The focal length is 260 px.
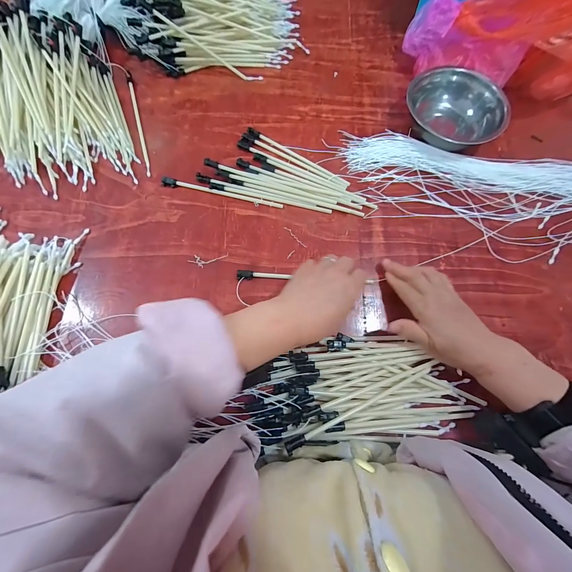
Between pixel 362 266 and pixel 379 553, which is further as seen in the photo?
pixel 362 266

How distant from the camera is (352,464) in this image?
24.6cm

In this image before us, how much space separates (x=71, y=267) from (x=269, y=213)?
11.96 inches

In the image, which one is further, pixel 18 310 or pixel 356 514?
pixel 18 310

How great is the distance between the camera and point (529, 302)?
0.387 meters

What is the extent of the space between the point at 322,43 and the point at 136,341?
66.3 centimetres

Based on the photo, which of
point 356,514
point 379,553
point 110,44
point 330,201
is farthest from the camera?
point 110,44

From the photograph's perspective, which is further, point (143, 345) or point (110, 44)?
point (110, 44)

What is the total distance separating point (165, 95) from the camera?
48.9 centimetres

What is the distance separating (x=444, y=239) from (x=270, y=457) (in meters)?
0.401

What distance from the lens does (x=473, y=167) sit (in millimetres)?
444

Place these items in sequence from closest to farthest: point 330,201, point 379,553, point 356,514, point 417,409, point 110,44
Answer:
point 379,553 → point 356,514 → point 417,409 → point 330,201 → point 110,44

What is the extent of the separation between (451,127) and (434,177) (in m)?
0.123

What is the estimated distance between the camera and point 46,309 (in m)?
0.354

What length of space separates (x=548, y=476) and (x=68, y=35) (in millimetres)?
907

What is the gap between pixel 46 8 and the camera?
42.9cm

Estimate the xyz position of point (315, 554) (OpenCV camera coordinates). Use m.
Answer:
(0.019, 0.172, 0.167)

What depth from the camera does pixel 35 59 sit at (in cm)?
41.0

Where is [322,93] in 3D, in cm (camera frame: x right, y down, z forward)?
(6.8, -36.7, 49.7)

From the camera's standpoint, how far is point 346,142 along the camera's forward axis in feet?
1.518

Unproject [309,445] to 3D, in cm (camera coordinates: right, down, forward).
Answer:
(2.9, 19.3, 31.7)

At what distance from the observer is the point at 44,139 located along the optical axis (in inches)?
16.18

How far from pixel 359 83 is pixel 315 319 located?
50.4 centimetres
